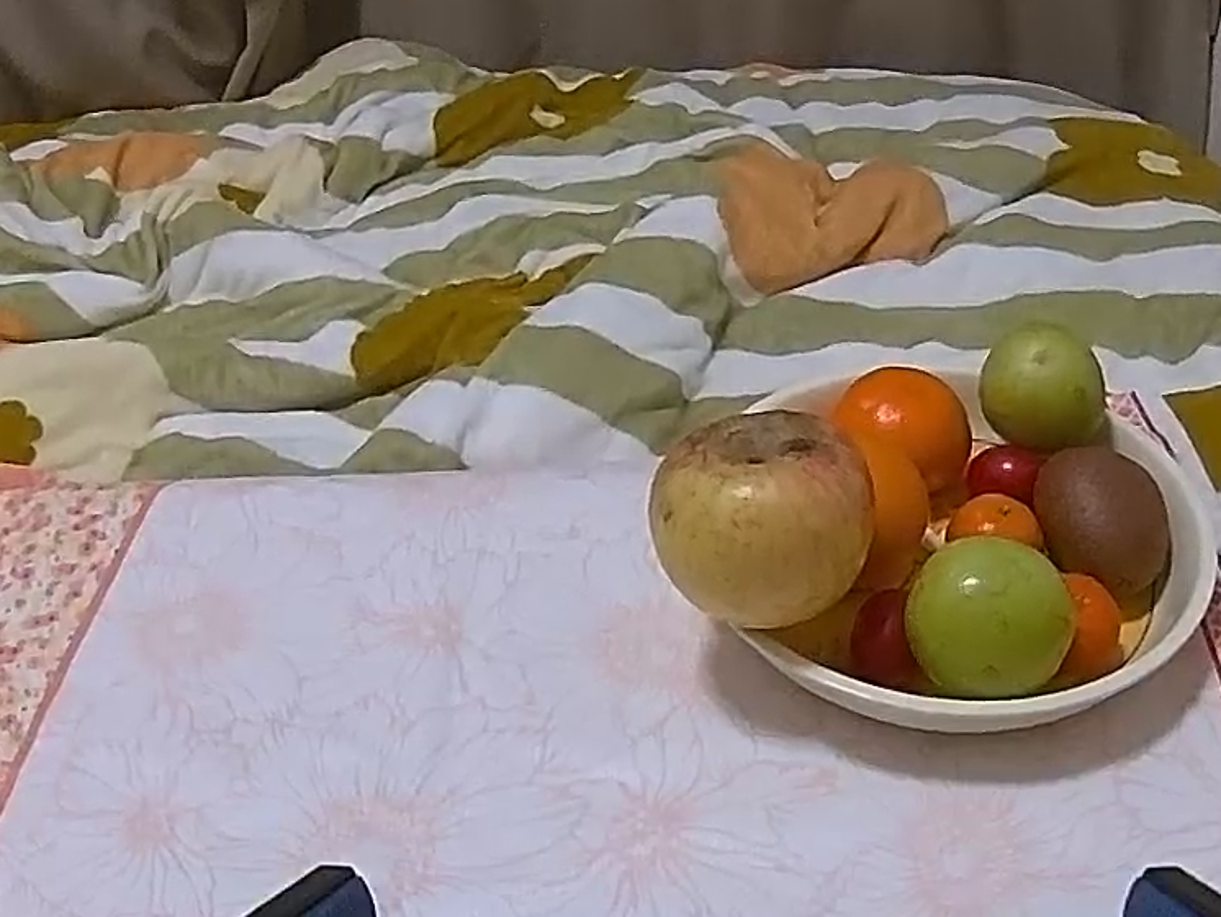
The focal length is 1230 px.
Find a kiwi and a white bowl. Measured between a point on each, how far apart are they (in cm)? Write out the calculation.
Kiwi: pixel (1100, 511), depth ≈ 43.6 cm
White bowl: pixel (1192, 511), depth ≈ 44.5 cm
Offset in the image plane ≈ 4.0 cm
Depth offset = 44.5 - 43.6 = 0.9 cm
Distance = sqrt(offset in the image plane^2 + depth offset^2) = sqrt(4.0^2 + 0.9^2) = 4.1 cm
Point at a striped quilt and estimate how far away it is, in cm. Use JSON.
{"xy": [410, 261], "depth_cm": 105.0}
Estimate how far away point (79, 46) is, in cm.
129.0
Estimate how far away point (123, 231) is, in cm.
104.4
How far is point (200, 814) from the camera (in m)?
0.39
